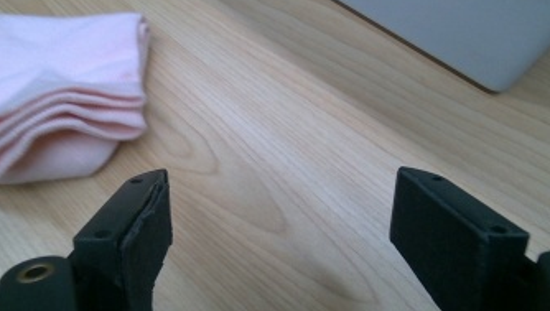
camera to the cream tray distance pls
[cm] Not in this picture
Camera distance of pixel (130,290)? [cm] 6.3
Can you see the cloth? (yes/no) Yes
